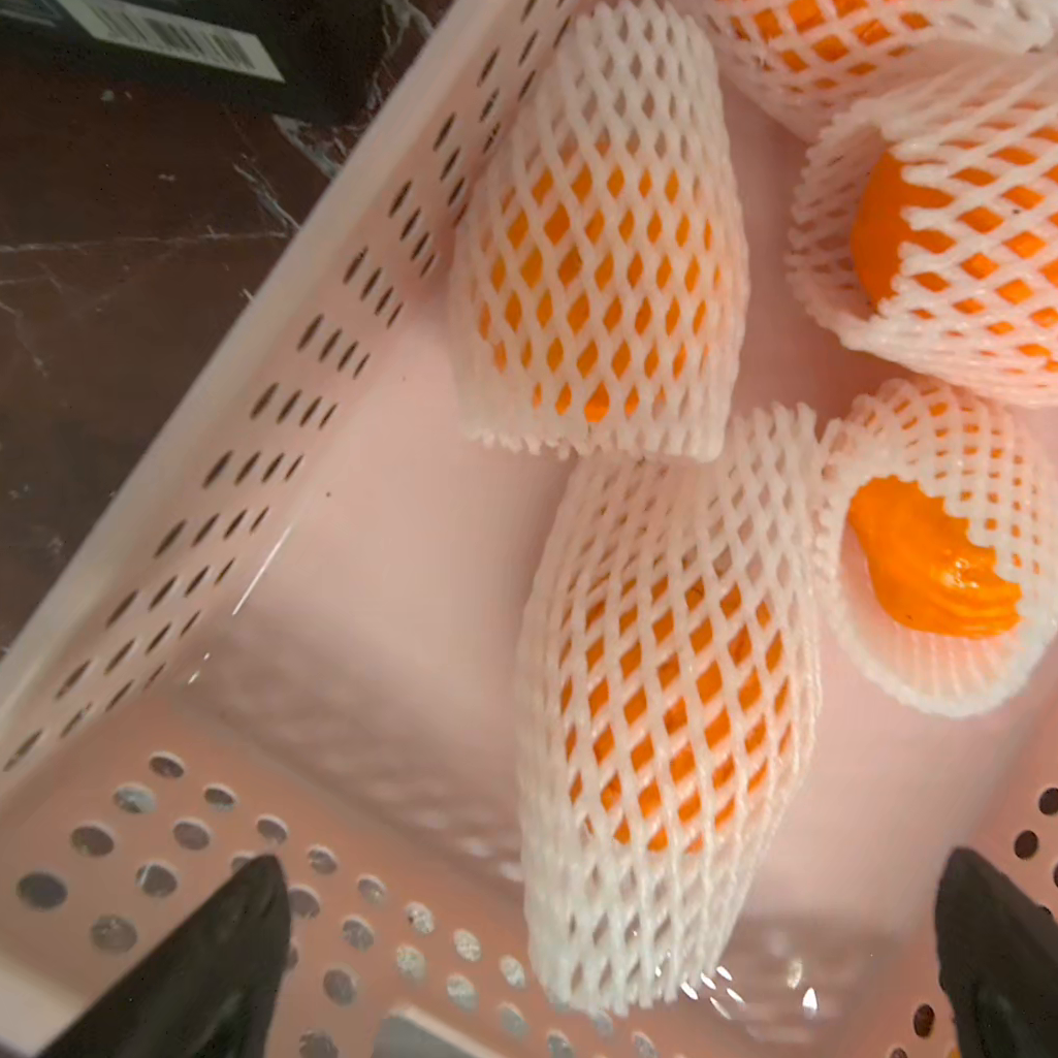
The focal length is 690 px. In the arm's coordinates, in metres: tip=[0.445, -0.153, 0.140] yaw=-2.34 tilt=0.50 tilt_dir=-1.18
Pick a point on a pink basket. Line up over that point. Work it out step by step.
Pink basket: pixel (252, 681)
Going straight down, the gripper lands at: (550, 720)
Offset right in the picture ≈ -0.078 m
Offset up in the picture ≈ -0.002 m
Picture right, in the arm's axes = (cos(yaw), sin(yaw)) = (cos(-2.34), sin(-2.34)) = (-0.696, -0.718)
Picture up, in the arm's axes = (-sin(yaw), cos(yaw)) = (0.718, -0.696)
Move = offset right · picture right + offset up · picture up = -0.078 · (-0.696, -0.718) + (-0.002) · (0.718, -0.696) = (0.053, 0.057) m
Target = tip + move = (0.445, -0.153) + (0.053, 0.057) = (0.498, -0.096) m
Distance to move = √(0.053² + 0.057²) = 0.078 m
Lined up before moving (within 0.02 m)? 0.078 ≥ 0.02, so no
